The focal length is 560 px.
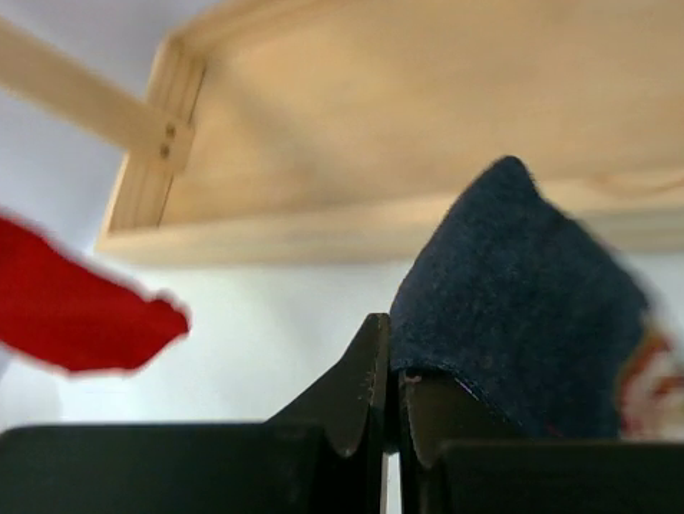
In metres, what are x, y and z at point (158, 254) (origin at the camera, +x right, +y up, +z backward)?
(-0.155, 0.002, -0.487)

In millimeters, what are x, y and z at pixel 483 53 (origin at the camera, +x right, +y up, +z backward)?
(90, 129, -348)

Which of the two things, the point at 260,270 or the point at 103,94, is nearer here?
the point at 260,270

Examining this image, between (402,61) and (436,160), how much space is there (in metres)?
0.096

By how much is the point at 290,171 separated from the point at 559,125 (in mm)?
216

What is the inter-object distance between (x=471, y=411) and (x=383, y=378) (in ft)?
0.068

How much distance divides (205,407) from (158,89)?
1.016 ft

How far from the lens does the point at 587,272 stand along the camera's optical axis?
14.2 centimetres

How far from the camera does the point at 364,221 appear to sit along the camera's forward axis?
0.307 m

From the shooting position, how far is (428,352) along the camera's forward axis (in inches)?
4.41

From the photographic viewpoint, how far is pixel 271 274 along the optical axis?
425mm

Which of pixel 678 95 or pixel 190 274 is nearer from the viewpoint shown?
pixel 678 95

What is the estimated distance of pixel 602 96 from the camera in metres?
0.284

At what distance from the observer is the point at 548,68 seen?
312 millimetres

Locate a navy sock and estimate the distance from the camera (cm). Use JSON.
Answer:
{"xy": [524, 299], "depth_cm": 13.0}

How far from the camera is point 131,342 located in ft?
1.060

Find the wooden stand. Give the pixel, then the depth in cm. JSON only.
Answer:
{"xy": [567, 69], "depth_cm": 30.4}

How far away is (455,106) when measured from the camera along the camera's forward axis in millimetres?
350
